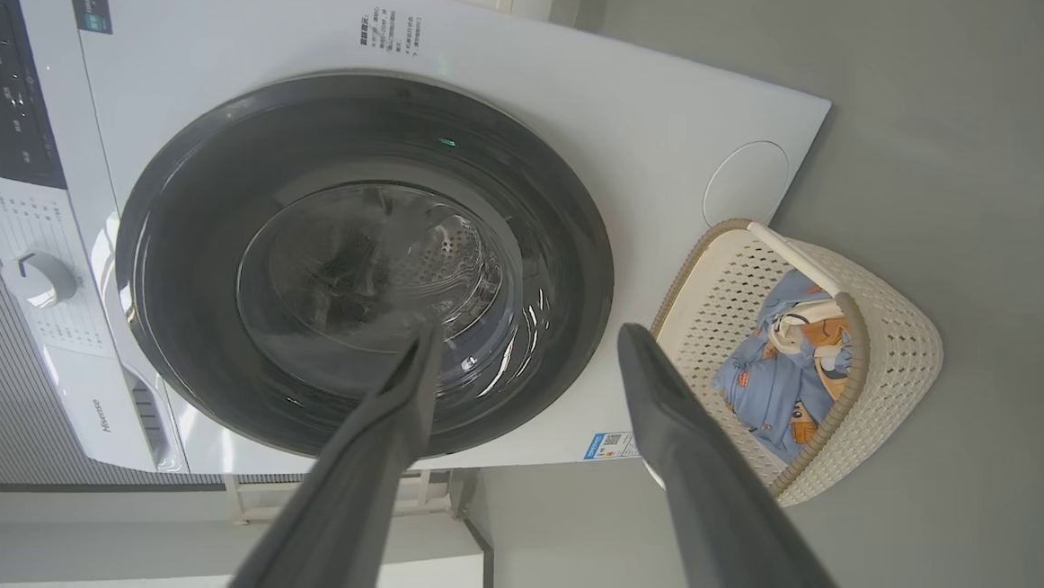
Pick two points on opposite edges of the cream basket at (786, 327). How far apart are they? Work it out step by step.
Physical size ≈ 24.9 cm
Edges: (709, 231), (880, 443)
Apparent size = sqrt((880 - 709)^2 + (443 - 231)^2) = 272 px
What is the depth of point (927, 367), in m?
0.35
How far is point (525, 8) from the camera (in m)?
1.17
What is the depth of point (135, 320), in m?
0.40
